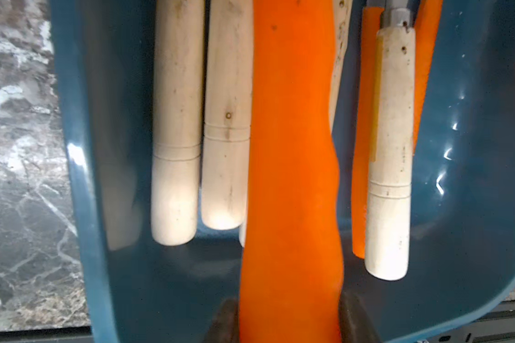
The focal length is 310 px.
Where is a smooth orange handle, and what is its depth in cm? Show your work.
Pixel: (371, 25)
Endpoints: (354, 253), (372, 7)
Size in pixels = sqrt((372 - 354)**2 + (253 - 7)**2) = 247 px
Physical size ~ 14.2 cm
Depth = focal length * physical size / size in pixels = 310 * 14.2 / 247 = 17.8 cm
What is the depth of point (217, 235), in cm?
19.1
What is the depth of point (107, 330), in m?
0.110
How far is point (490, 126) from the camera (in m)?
0.216
